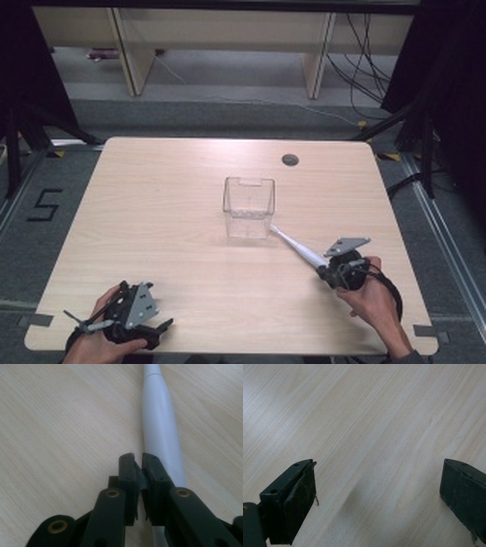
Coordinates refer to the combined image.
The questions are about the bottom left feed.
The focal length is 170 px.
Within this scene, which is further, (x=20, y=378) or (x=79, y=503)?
(x=20, y=378)

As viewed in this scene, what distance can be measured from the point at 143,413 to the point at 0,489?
124 millimetres

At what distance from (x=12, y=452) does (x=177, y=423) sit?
0.455 feet

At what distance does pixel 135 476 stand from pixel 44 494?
0.264 ft

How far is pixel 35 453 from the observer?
0.132 meters

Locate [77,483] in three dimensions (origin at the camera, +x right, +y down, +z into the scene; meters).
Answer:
(-0.034, 0.021, 0.126)

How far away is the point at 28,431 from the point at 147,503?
114mm

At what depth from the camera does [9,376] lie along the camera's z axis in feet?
0.495

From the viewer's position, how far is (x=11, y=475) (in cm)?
12.6

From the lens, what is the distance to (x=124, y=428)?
0.141 meters

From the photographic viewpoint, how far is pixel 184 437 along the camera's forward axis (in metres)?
0.140

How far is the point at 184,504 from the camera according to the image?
0.062 m

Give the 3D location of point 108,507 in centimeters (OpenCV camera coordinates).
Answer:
(-0.5, 1.9, 6.1)

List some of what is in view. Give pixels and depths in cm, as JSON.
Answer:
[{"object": "white stick", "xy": [160, 428], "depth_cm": 12.4}]

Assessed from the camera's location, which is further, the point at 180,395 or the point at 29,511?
the point at 180,395

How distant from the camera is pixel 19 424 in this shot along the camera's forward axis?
5.43 inches

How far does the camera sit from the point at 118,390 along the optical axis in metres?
0.151
